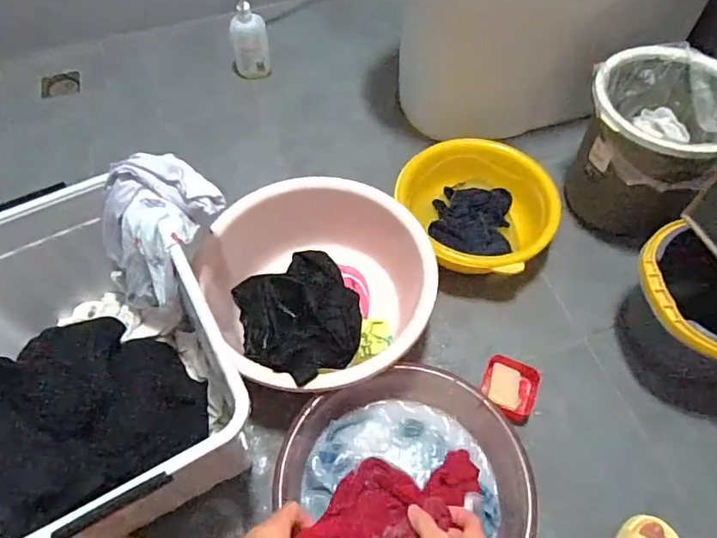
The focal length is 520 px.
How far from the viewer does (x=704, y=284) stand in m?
0.760

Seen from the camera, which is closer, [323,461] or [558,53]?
[323,461]

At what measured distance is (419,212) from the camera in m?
1.047

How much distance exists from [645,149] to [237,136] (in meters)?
0.905

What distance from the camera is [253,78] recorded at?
129.9cm

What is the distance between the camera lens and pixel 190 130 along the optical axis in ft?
4.283

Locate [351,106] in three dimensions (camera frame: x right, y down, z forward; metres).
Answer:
(-0.018, -0.409, 1.300)

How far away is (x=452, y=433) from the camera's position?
30.67 inches

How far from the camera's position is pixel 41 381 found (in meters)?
0.668

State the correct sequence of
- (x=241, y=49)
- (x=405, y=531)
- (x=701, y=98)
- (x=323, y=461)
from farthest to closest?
(x=241, y=49) → (x=701, y=98) → (x=323, y=461) → (x=405, y=531)

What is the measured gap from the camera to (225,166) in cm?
127.0

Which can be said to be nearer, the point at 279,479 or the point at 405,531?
the point at 405,531

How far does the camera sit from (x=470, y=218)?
1040mm

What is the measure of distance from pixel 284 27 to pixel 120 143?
0.531m

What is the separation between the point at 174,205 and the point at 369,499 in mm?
493

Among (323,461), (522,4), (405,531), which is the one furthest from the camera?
(522,4)

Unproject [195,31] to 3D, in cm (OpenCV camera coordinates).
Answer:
(-41.8, -60.7, 132.3)

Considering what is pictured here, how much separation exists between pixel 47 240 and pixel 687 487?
3.531 feet

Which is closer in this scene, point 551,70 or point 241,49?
point 551,70

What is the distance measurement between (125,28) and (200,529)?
1.200 metres

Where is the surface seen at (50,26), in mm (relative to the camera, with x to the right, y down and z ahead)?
(-741, -582, 1240)

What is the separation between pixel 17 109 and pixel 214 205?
831 millimetres

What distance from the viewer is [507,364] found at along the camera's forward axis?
0.873 metres
